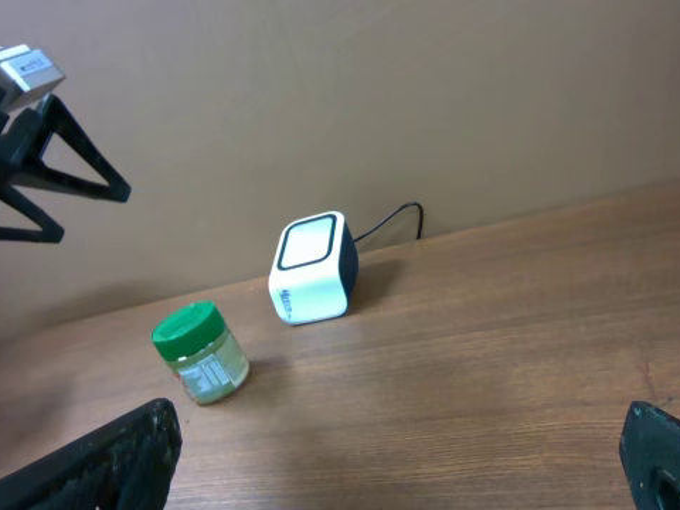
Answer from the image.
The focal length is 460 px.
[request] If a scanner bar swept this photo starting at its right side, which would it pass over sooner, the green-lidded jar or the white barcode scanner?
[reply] the white barcode scanner
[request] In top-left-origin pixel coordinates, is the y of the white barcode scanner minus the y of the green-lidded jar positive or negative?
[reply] negative
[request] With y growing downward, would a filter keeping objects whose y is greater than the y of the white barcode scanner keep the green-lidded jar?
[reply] yes
